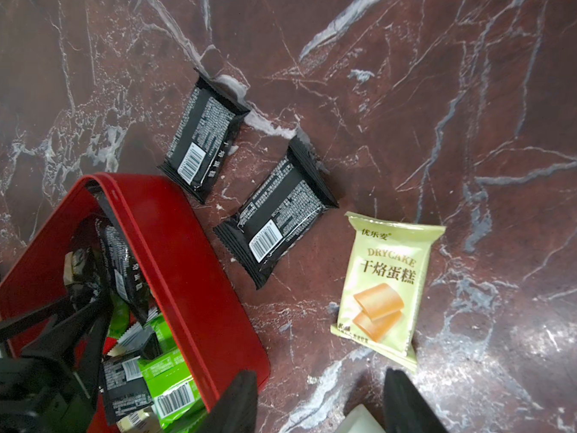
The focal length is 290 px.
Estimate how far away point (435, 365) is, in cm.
17.5
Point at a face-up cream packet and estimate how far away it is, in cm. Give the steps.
Location: (392, 246)
Opposite edges: (376, 350), (395, 222)
Size in the image = sqrt((395 - 376)^2 + (350 - 222)^2) = 129 px
Physical size: about 7.2 cm
Depth = focal length * physical size / size in the image = 290 * 7.2 / 129 = 16.2 cm
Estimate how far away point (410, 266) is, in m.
0.16
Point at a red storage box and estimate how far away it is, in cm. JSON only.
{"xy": [215, 337], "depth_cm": 19.1}
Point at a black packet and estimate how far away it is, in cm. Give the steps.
Location: (284, 206)
Opposite edges: (234, 256), (317, 168)
Size in the image = sqrt((317 - 234)^2 + (256 - 168)^2) = 121 px
Physical size: about 8.3 cm
Depth = focal length * physical size / size in the image = 290 * 8.3 / 121 = 19.9 cm
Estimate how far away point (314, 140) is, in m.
0.19
